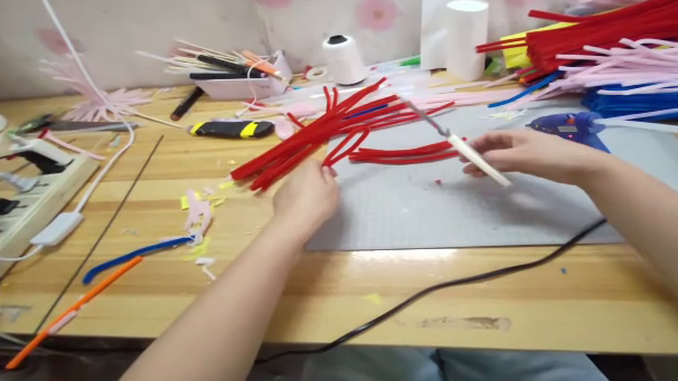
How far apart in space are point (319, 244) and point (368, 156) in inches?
6.47

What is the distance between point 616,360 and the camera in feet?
1.52

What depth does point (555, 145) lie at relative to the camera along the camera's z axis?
0.30 m

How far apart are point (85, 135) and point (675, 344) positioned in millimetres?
886

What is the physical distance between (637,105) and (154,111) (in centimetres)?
79.4

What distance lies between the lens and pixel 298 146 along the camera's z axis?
50.9 cm

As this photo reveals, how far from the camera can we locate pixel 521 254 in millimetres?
346

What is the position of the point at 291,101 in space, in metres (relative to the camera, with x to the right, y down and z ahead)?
(-0.082, -0.208, 0.613)

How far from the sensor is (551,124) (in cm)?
38.8

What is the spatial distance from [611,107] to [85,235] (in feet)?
2.38

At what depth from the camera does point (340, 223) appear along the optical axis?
42.0 centimetres

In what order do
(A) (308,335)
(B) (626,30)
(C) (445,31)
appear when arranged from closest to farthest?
(A) (308,335), (B) (626,30), (C) (445,31)

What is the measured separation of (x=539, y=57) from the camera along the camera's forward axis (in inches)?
17.97

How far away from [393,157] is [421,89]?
7.86 inches

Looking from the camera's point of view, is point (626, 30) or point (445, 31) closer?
point (626, 30)

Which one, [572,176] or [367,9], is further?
[367,9]

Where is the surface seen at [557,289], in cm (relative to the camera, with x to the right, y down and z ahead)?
(19.8, 11.9, 31.7)

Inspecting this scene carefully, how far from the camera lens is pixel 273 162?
19.58 inches

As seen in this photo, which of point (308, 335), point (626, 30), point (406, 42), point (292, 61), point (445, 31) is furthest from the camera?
point (292, 61)

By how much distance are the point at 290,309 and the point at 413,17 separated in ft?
1.94

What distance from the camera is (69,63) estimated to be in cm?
64.1

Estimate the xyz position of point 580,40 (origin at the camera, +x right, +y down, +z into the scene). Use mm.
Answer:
(328, -272, 426)
